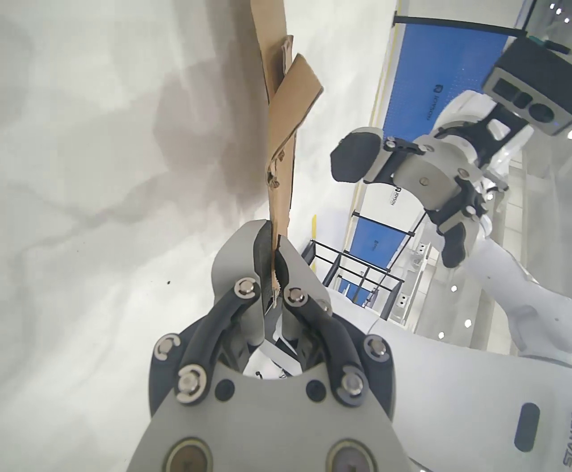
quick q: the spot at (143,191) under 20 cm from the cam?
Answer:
Yes
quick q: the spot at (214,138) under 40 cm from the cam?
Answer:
Yes
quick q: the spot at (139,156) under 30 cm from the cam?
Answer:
Yes
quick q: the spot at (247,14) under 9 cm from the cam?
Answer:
No
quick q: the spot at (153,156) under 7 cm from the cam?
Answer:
No
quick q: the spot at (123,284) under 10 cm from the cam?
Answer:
No
